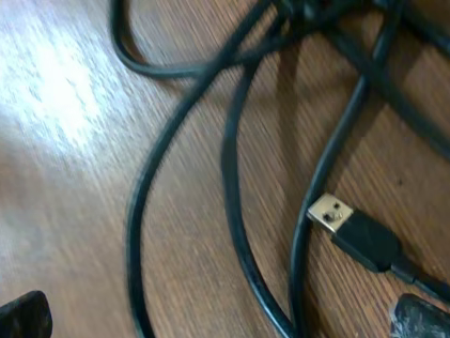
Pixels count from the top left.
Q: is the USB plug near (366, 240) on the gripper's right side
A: yes
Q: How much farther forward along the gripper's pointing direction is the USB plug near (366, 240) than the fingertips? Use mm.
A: Close to 32mm.
